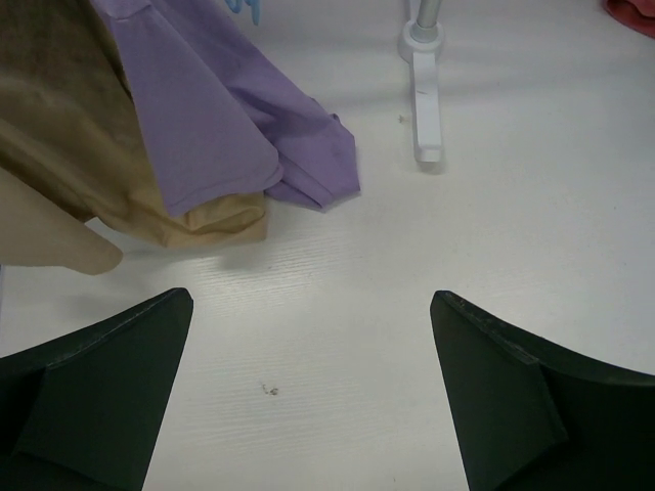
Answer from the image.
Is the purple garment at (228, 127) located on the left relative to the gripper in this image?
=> yep
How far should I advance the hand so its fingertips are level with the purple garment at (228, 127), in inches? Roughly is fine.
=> 7 inches
